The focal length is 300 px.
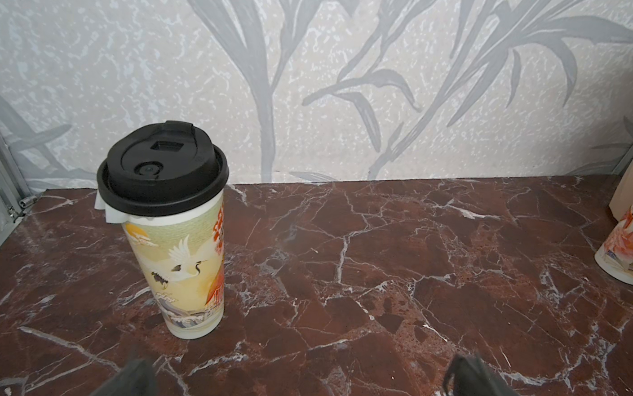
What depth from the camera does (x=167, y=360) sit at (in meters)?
0.28

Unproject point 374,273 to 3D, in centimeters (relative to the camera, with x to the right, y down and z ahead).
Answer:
(7.4, 9.3, 39.6)

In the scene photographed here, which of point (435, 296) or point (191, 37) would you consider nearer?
point (435, 296)

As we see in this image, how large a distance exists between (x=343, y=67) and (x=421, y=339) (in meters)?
0.37

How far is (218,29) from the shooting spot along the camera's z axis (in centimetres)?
40.8

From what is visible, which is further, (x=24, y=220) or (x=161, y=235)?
(x=24, y=220)

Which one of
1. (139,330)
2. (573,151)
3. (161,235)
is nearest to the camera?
(161,235)

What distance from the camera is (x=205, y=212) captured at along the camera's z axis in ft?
0.72

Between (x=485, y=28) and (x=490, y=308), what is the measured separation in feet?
1.31

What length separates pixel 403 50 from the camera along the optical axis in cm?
48.7

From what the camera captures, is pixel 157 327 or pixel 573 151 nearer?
pixel 157 327

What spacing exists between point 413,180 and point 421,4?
270 millimetres

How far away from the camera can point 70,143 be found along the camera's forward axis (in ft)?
1.44

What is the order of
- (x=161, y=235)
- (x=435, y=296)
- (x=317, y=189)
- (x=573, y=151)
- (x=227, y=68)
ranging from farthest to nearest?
1. (x=573, y=151)
2. (x=317, y=189)
3. (x=227, y=68)
4. (x=435, y=296)
5. (x=161, y=235)

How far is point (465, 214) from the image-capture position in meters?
0.52

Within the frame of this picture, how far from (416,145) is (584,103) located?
0.35 meters

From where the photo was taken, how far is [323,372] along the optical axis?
0.29m

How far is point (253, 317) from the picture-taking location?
328mm

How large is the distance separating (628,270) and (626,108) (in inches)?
15.92

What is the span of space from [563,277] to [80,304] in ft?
1.99

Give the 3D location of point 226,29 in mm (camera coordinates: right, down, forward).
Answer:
(-125, -215, 412)

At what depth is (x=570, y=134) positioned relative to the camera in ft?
2.17

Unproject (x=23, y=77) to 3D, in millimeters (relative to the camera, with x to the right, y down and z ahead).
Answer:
(-387, -149, 381)
